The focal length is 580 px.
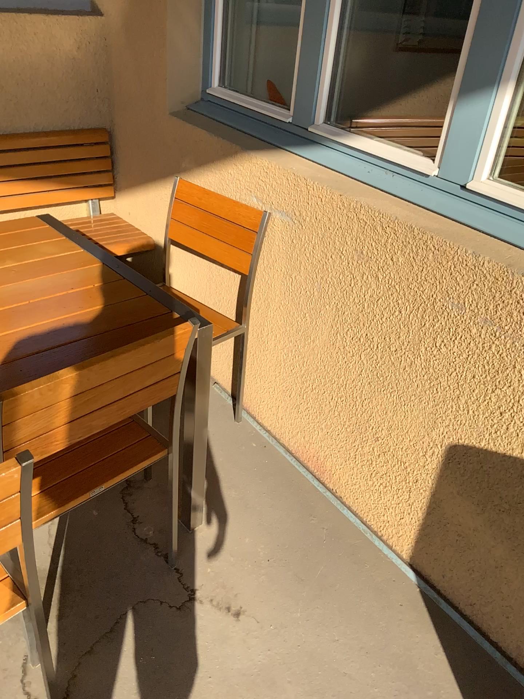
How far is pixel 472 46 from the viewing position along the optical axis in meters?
1.37

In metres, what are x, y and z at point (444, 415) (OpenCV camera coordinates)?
(0.48, 0.18, 1.53)

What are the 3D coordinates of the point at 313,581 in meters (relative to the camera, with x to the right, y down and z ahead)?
(0.15, 0.69, 1.71)

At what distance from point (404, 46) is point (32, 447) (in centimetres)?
283

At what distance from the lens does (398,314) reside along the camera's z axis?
1.57 meters

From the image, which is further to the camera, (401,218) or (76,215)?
(76,215)

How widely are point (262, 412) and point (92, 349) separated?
1073 millimetres

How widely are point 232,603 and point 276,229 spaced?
1.15 m

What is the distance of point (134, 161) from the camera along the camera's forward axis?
102 inches

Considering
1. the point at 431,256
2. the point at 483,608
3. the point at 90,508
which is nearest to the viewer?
the point at 431,256

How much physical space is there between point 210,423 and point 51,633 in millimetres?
990

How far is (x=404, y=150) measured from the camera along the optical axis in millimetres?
1621

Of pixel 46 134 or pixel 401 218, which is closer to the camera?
pixel 401 218

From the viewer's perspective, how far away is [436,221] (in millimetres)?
1456

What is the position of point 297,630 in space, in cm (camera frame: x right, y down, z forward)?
(9, 76, 157)

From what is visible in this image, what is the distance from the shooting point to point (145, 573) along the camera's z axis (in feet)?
5.52

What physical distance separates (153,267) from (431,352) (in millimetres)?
1549

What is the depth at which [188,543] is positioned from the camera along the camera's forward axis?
1.77 meters

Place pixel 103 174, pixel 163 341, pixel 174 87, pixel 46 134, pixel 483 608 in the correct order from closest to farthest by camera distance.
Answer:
1. pixel 163 341
2. pixel 483 608
3. pixel 174 87
4. pixel 46 134
5. pixel 103 174

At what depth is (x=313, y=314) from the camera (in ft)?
6.11

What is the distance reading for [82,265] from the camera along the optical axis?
167cm

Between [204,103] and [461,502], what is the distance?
168 cm

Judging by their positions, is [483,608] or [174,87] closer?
[483,608]
